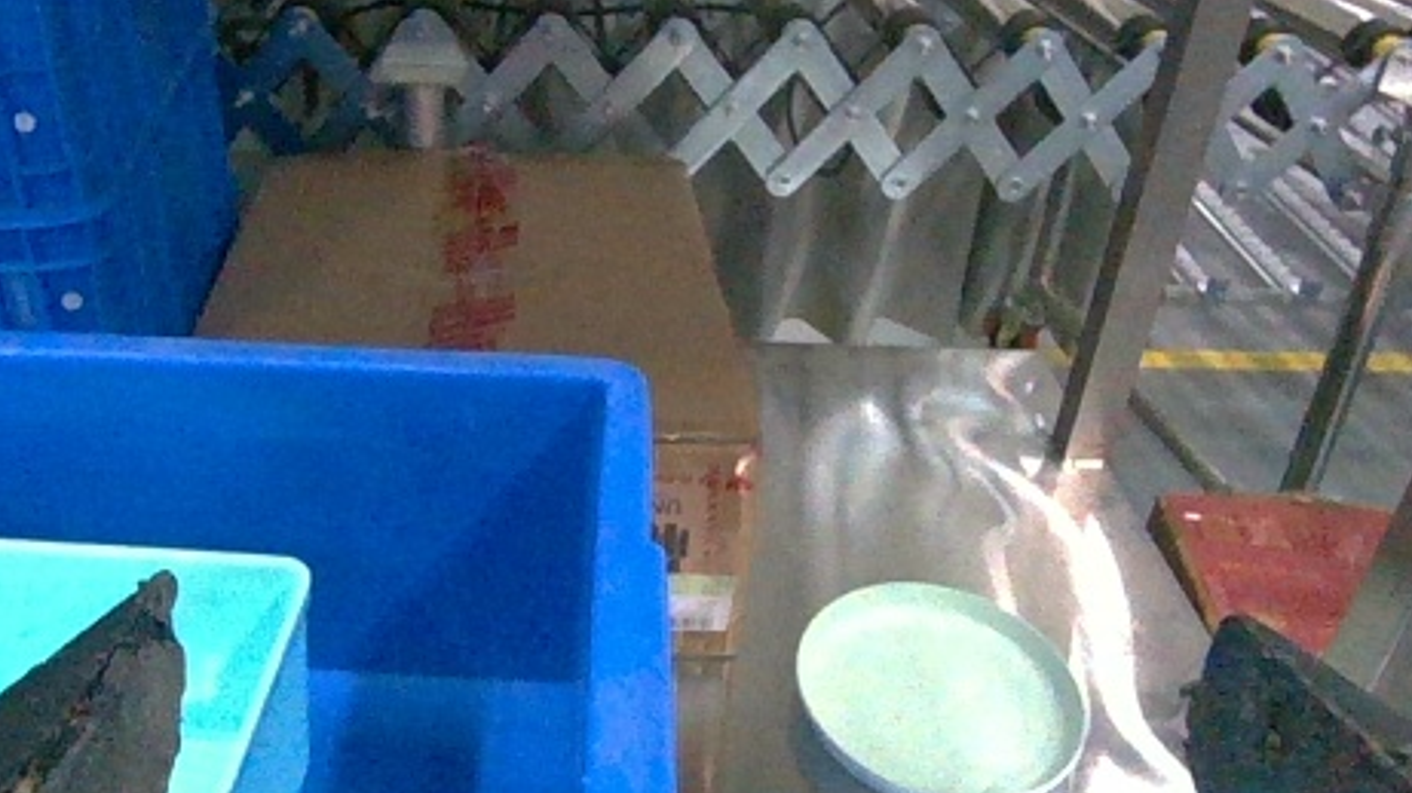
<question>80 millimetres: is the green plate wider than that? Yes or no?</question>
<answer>Yes.</answer>
